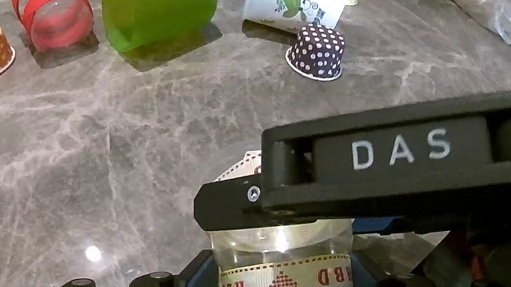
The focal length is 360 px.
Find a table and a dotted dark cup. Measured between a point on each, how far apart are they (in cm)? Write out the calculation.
Table: at (40, 143), depth ≈ 18.9 cm
Dotted dark cup: at (316, 50), depth ≈ 26.6 cm
Gap across the image ≈ 19.5 cm
Depth gap = 26.6 - 18.9 = 7.7 cm
Total distance = √(gap across the image² + depth gap²) = √(19.5² + 7.7²) = 21.0 cm
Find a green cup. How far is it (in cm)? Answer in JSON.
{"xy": [159, 4], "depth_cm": 22.6}
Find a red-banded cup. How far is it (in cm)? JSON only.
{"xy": [51, 2], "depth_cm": 20.1}
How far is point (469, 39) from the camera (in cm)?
43.4
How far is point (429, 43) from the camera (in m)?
0.381
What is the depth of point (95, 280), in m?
0.154
